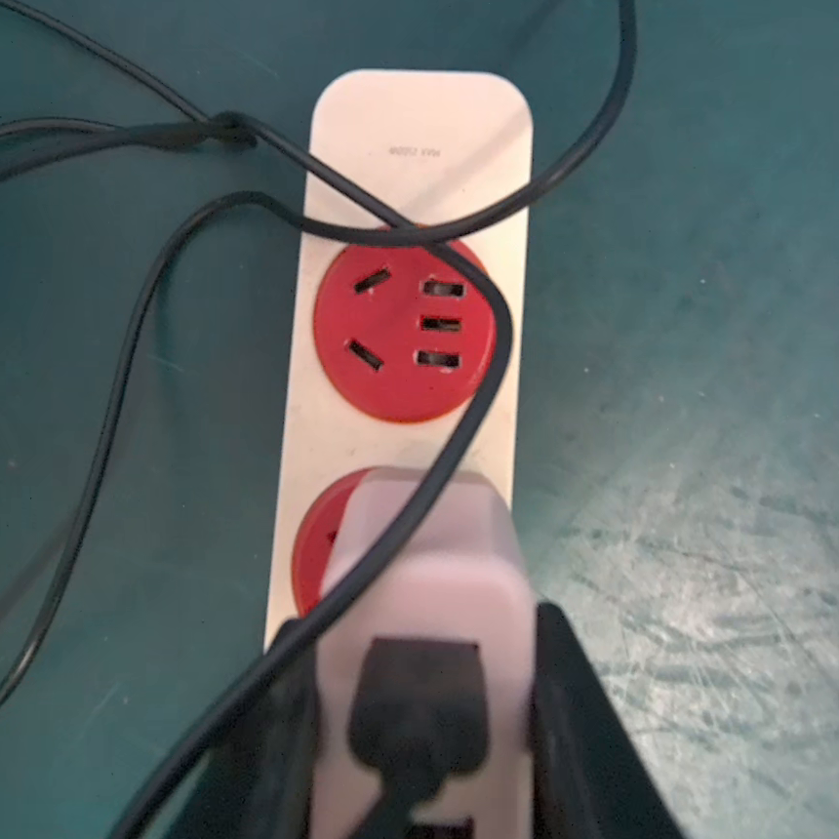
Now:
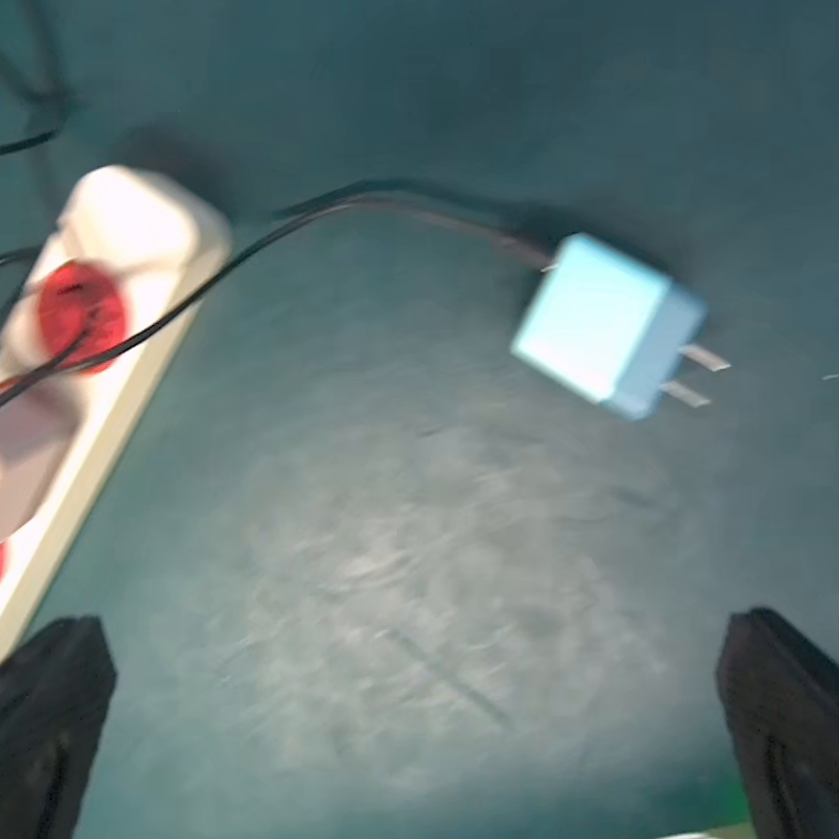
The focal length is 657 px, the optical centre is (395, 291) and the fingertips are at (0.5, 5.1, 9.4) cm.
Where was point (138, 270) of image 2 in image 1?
[468, 172]
